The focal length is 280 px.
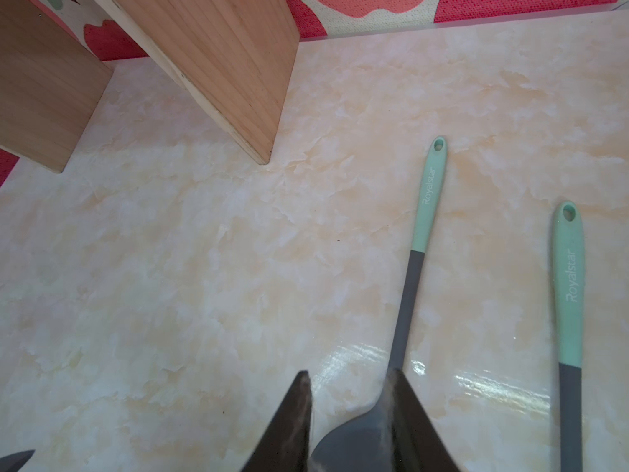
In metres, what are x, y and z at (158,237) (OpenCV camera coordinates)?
(-0.185, 0.001, 0.364)

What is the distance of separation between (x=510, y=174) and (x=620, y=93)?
0.379ft

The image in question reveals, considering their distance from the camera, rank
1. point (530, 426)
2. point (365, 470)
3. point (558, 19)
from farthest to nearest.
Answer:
point (558, 19), point (365, 470), point (530, 426)

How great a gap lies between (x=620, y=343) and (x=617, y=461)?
65 millimetres

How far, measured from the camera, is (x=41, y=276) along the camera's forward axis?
42.1cm

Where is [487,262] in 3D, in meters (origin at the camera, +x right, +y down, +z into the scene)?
(0.141, 0.020, 0.212)

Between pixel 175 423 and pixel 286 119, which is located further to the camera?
pixel 286 119

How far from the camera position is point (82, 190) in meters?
0.456

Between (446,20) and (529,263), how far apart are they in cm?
29.0

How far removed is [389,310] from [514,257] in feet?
0.350

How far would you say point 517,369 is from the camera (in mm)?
185

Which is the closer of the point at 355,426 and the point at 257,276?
the point at 355,426

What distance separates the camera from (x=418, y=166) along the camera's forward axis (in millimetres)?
262

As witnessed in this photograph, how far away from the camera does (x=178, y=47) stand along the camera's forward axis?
22.4 centimetres

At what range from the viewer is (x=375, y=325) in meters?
0.233

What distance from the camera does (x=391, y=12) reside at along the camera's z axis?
33.6 centimetres

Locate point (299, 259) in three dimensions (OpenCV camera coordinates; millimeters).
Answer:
(-12, 21, 279)

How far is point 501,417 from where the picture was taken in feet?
0.595

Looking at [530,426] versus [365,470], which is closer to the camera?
[530,426]

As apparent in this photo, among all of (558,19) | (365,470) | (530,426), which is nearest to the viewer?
(530,426)

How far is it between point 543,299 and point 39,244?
24.05 inches

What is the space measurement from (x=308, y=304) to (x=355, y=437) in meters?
0.102

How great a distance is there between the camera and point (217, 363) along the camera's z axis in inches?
10.96
